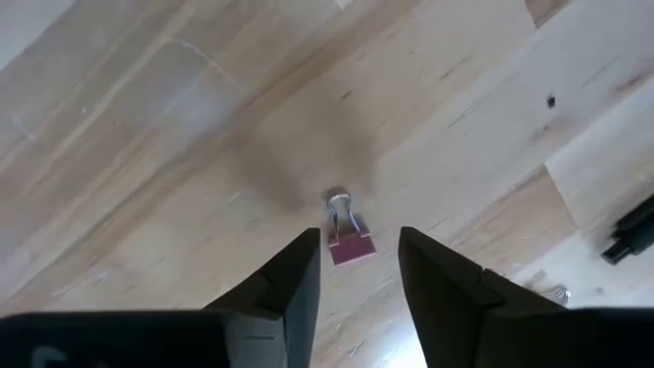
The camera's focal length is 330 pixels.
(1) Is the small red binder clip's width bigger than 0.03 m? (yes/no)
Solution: no
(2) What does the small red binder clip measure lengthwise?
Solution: 0.025 m
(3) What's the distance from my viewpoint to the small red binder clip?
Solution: 0.119 m
